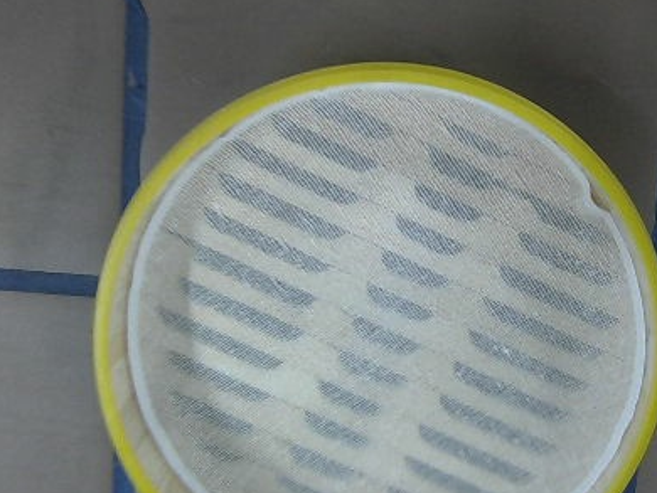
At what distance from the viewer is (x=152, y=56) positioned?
1.134ft

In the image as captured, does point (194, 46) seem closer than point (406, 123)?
No

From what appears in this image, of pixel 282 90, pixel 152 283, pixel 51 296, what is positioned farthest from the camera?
pixel 51 296

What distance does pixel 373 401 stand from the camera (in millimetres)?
343

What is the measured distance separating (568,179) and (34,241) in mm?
236

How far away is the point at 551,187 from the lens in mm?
315

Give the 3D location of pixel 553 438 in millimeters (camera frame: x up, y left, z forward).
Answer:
(-84, -98, 336)

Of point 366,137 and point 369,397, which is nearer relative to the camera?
point 366,137

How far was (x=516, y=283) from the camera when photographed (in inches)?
12.92

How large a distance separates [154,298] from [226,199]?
51 millimetres

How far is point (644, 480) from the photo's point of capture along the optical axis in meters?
0.369

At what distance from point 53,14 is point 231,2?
0.076 metres

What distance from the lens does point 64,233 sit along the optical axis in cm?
36.3

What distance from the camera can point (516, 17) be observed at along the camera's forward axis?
1.089ft

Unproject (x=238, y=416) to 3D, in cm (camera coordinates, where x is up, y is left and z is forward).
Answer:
(-7.4, 3.9, 34.6)

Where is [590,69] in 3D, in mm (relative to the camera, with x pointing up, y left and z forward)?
(78, -114, 334)

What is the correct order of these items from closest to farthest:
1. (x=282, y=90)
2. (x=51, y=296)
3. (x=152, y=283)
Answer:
(x=282, y=90) < (x=152, y=283) < (x=51, y=296)

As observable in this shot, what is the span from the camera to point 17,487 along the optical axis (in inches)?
15.23

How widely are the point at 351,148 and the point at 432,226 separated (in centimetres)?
4.7

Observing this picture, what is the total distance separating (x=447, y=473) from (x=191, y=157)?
6.89 inches

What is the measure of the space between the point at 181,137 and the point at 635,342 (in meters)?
0.214

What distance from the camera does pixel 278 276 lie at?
0.335 meters

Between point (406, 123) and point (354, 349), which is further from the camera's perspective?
point (354, 349)
